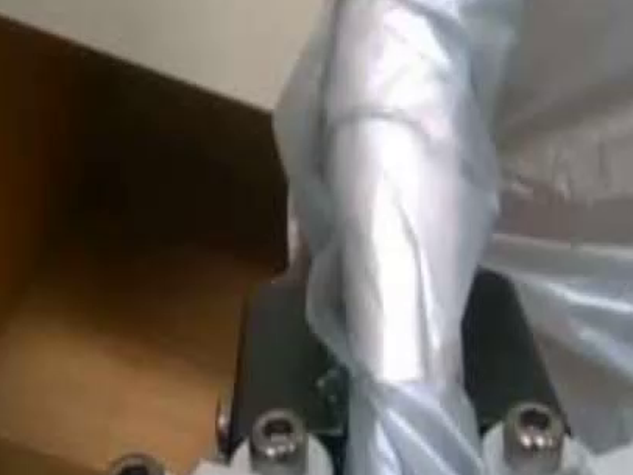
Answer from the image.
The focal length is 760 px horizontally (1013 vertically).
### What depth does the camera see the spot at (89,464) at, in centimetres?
47.7 centimetres

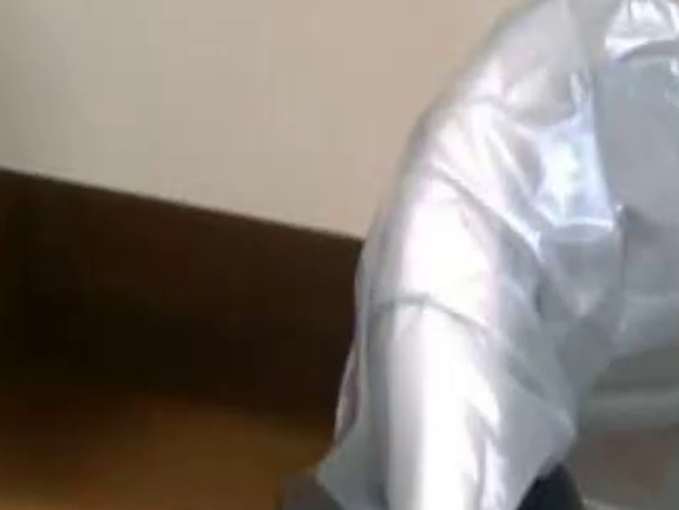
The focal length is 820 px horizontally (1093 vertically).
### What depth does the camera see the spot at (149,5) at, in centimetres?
33.7 centimetres

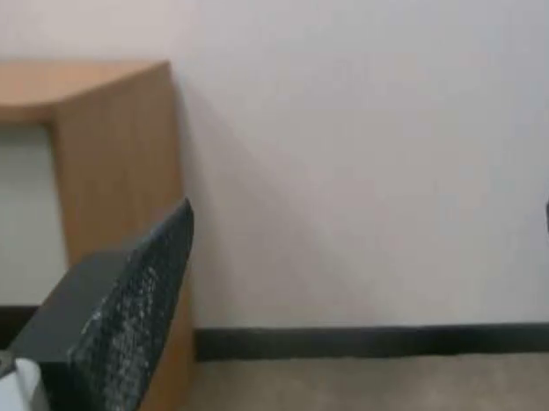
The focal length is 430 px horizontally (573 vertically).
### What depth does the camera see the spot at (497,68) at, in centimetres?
71.0 centimetres

